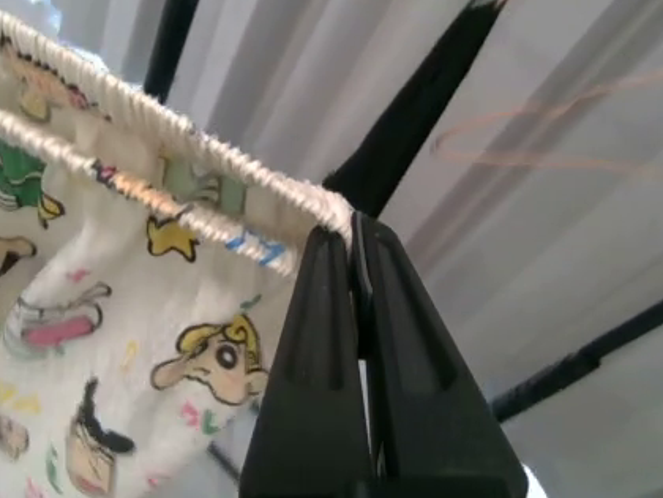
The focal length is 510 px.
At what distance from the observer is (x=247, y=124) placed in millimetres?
1332

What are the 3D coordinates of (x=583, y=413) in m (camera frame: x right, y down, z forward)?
(0.568, 0.371, 1.178)

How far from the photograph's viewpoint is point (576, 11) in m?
0.858

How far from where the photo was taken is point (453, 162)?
108.2cm

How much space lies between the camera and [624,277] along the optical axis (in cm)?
98.6

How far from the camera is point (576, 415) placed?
118.7 cm

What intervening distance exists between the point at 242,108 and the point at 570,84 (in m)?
0.780

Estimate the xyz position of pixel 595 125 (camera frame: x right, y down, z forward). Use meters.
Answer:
(0.462, -0.216, 0.911)

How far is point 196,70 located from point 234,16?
0.647ft

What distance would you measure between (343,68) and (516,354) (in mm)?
749

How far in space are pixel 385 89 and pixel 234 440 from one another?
2.700ft

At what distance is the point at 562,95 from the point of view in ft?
3.020

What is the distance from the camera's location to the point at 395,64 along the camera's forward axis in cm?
105.8

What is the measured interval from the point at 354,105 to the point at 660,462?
1025 millimetres

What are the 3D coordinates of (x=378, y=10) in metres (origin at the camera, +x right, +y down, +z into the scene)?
(0.093, -0.483, 1.032)

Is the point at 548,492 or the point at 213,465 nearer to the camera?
the point at 213,465

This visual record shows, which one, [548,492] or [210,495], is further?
[548,492]

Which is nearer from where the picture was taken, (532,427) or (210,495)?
(210,495)

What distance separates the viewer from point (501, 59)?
3.113 feet

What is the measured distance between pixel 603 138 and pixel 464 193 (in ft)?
0.924

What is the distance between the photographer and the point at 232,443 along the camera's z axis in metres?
1.095
